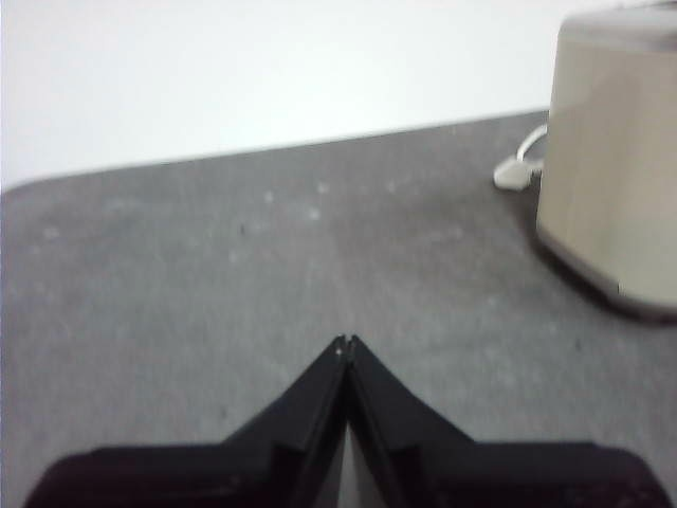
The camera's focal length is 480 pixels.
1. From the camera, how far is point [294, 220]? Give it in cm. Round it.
49
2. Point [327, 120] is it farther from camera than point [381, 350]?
yes
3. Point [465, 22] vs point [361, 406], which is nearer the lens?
point [361, 406]
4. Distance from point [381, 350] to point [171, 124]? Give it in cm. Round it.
52
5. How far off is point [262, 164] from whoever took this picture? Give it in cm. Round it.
65
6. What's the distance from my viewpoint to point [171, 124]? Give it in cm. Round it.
68
